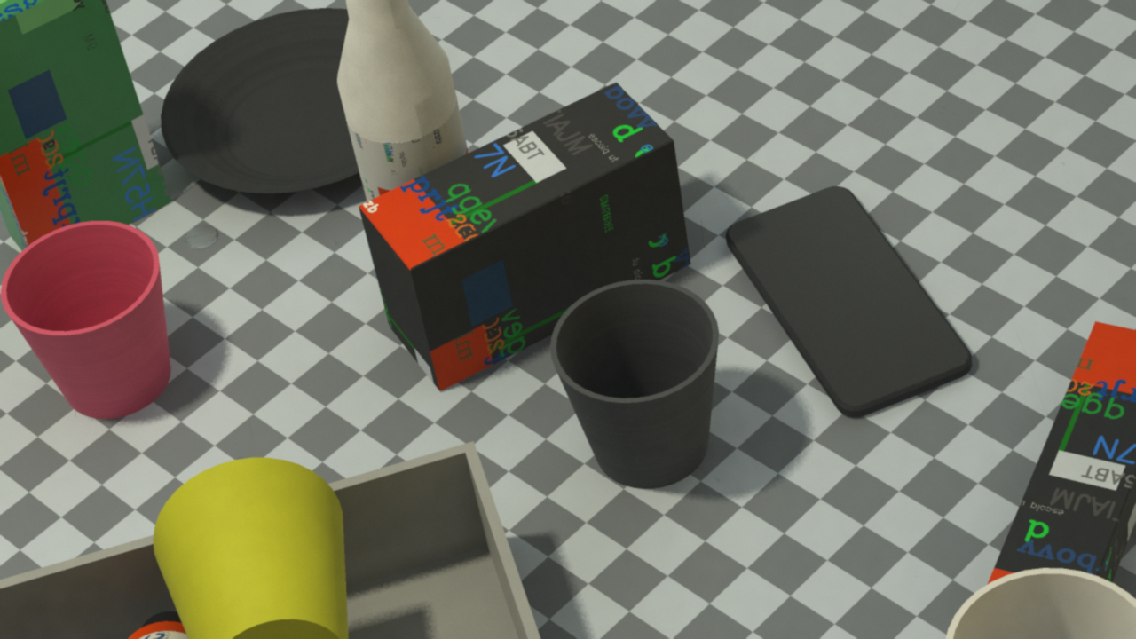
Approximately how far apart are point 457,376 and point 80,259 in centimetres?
21.7

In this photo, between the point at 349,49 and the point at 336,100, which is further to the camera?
the point at 336,100

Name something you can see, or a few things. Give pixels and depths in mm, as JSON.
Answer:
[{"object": "plate", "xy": [264, 106], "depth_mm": 1612}, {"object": "phone", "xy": [848, 302], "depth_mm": 1430}]

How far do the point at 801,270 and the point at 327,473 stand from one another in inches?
10.98

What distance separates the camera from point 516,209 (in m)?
1.388

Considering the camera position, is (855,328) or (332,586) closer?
(332,586)

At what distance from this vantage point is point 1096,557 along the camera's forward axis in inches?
49.31

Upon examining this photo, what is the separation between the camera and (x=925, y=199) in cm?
148.8

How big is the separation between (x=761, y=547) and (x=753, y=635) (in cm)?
5.5

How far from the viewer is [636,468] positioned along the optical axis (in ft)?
4.435

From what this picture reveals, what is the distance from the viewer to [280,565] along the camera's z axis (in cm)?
120.1

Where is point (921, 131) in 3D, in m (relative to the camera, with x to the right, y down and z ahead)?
(0.202, -0.107, 1.527)

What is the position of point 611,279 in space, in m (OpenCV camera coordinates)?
(0.023, -0.022, 1.449)

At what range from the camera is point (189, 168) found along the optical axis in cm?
155.1

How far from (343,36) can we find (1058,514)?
57.9 cm

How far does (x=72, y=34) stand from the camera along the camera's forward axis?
146.0 cm

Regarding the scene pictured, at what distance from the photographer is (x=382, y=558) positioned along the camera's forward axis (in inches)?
52.63

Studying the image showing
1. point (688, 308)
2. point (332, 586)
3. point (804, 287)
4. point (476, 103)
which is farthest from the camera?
point (476, 103)
